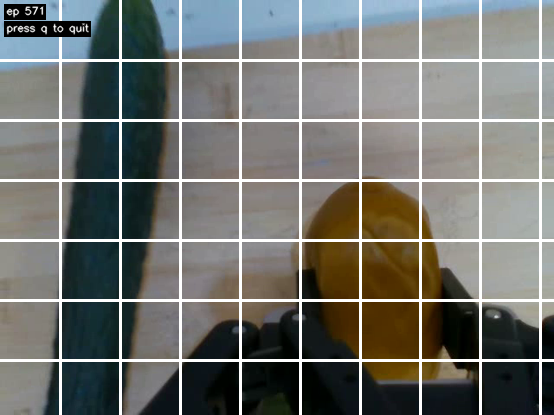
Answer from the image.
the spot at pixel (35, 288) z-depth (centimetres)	29
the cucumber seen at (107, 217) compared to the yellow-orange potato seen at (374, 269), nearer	yellow-orange potato
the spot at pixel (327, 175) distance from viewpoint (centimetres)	28
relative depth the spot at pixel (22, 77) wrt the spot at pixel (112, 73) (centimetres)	5
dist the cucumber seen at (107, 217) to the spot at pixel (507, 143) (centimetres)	20
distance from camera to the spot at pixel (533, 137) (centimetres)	27
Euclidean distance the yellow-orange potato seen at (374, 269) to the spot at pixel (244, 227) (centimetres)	13
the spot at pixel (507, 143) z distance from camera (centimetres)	27
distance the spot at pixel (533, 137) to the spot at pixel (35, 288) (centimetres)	27
